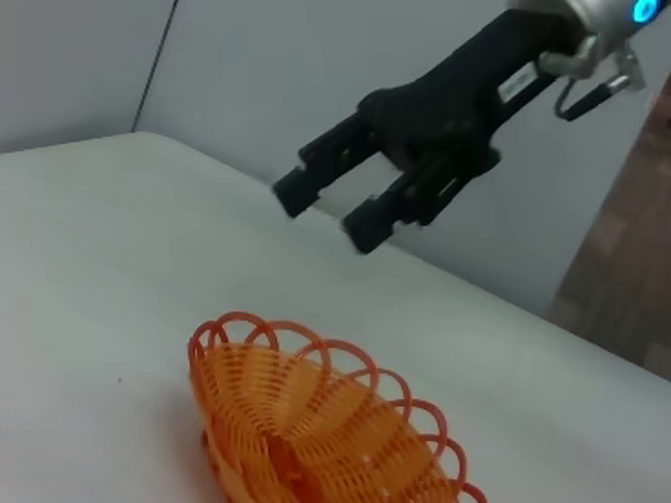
How far from the camera would you say the basket at pixel (329, 447) is? Use a full sentence.
Answer:
Seen from the camera, the basket at pixel (329, 447) lies at a depth of 0.489m.
From where this photo was taken, how far away is the spot at (465, 367)? Use a full sentence.
Answer:
The spot at (465, 367) sits 0.712m from the camera.
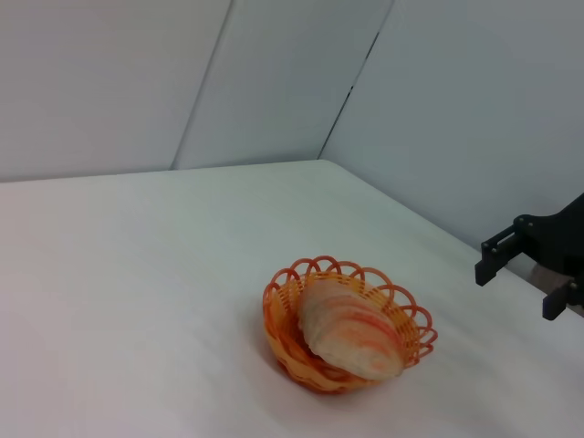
How far from the camera would you say the spot at (176, 89) is? Use a full sentence.
Answer:
Seen from the camera, the spot at (176, 89) lies at a depth of 0.572m.
From where this photo was taken, how far away is the bread at pixel (351, 333)? Use a full sentence.
Answer:
The bread at pixel (351, 333) sits 0.369m from the camera.
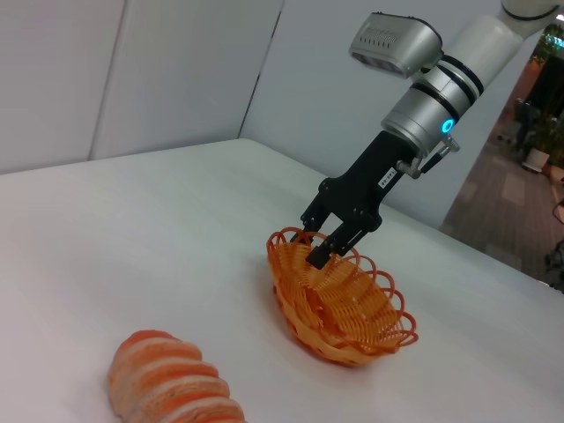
How far from the camera would you say the basket at pixel (344, 308) is? Use a full sentence.
Answer:
Seen from the camera, the basket at pixel (344, 308) lies at a depth of 0.468m.
From where this photo was taken, how far away is the spot at (525, 293)? Use a full sentence.
Answer:
The spot at (525, 293) sits 0.736m from the camera.
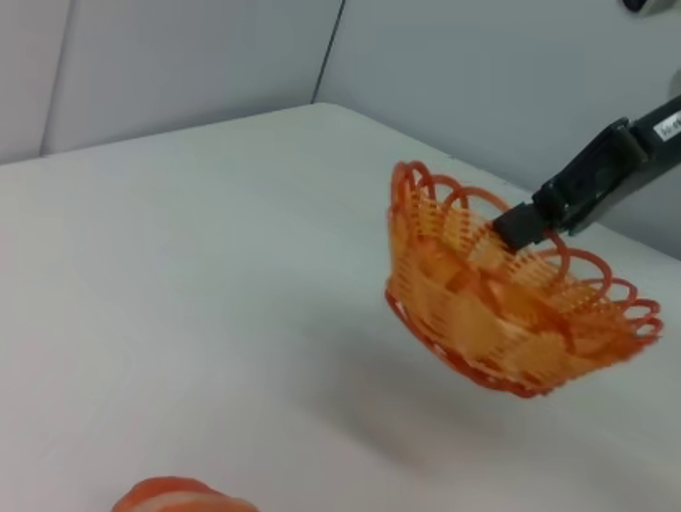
How far from the camera would you say the basket at pixel (507, 300) is? Use a full sentence.
Answer:
Seen from the camera, the basket at pixel (507, 300) lies at a depth of 0.401m.
From where this photo was taken, how far away is the spot at (224, 87)? Use a full sentence.
Answer:
The spot at (224, 87) sits 0.799m from the camera.
